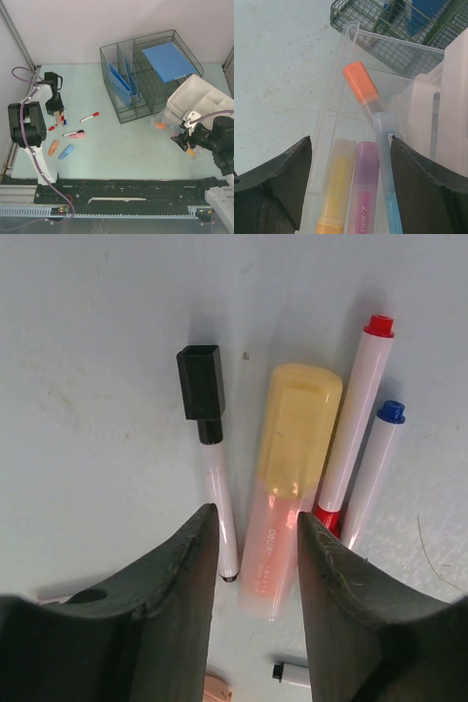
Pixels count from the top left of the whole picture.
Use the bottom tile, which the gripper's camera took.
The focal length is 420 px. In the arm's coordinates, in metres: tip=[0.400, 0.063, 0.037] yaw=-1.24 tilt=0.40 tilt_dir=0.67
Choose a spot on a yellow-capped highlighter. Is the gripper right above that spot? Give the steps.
Yellow-capped highlighter: pixel (295, 443)
Spot straight below the gripper: (259, 500)
Offset right in the image ≈ 0.013 m
Offset up in the image ≈ 0.025 m
Image right, in the arm's axes = (cos(yaw), sin(yaw)) = (cos(-1.24), sin(-1.24)) = (0.325, -0.946)
Image up, in the arm's axes = (-sin(yaw), cos(yaw)) = (0.946, 0.325)
Move = offset right · image right + offset up · image up = 0.013 · (0.325, -0.946) + 0.025 · (0.946, 0.325) = (0.028, -0.004) m
Target = tip + move = (0.400, 0.063) + (0.028, -0.004) = (0.428, 0.059) m
Distance to move = √(0.028² + (-0.004)²) = 0.028 m
Lined up (within 0.02 m)? 0.028 ≥ 0.02, so no
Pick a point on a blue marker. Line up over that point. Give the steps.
Blue marker: pixel (375, 469)
Spot straight below the gripper: (259, 500)
Offset right in the image ≈ 0.042 m
Offset up in the image ≈ 0.015 m
Image right, in the arm's axes = (cos(yaw), sin(yaw)) = (cos(-1.24), sin(-1.24)) = (0.325, -0.946)
Image up, in the arm's axes = (-sin(yaw), cos(yaw)) = (0.946, 0.325)
Move = offset right · image right + offset up · image up = 0.042 · (0.325, -0.946) + 0.015 · (0.946, 0.325) = (0.028, -0.035) m
Target = tip + move = (0.400, 0.063) + (0.028, -0.035) = (0.428, 0.028) m
Distance to move = √(0.028² + (-0.035)²) = 0.045 m
Lined up before moving (within 0.02 m)? 0.045 ≥ 0.02, so no
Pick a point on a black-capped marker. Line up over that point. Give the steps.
Black-capped marker: pixel (212, 469)
Spot straight below the gripper: (259, 500)
Offset right in the image ≈ -0.019 m
Offset up in the image ≈ 0.010 m
Image right, in the arm's axes = (cos(yaw), sin(yaw)) = (cos(-1.24), sin(-1.24)) = (0.325, -0.946)
Image up, in the arm's axes = (-sin(yaw), cos(yaw)) = (0.946, 0.325)
Move = offset right · image right + offset up · image up = -0.019 · (0.325, -0.946) + 0.010 · (0.946, 0.325) = (0.003, 0.021) m
Target = tip + move = (0.400, 0.063) + (0.003, 0.021) = (0.403, 0.084) m
Distance to move = √(0.003² + 0.021²) = 0.021 m
Lined up before moving (within 0.02 m)? 0.021 ≥ 0.02, so no
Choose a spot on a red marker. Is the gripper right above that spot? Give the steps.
Red marker: pixel (356, 413)
Spot straight below the gripper: (259, 500)
Offset right in the image ≈ 0.032 m
Offset up in the image ≈ 0.035 m
Image right, in the arm's axes = (cos(yaw), sin(yaw)) = (cos(-1.24), sin(-1.24)) = (0.325, -0.946)
Image up, in the arm's axes = (-sin(yaw), cos(yaw)) = (0.946, 0.325)
Move = offset right · image right + offset up · image up = 0.032 · (0.325, -0.946) + 0.035 · (0.946, 0.325) = (0.044, -0.019) m
Target = tip + move = (0.400, 0.063) + (0.044, -0.019) = (0.444, 0.044) m
Distance to move = √(0.044² + (-0.019)²) = 0.048 m
Lined up (within 0.02 m)? 0.048 ≥ 0.02, so no
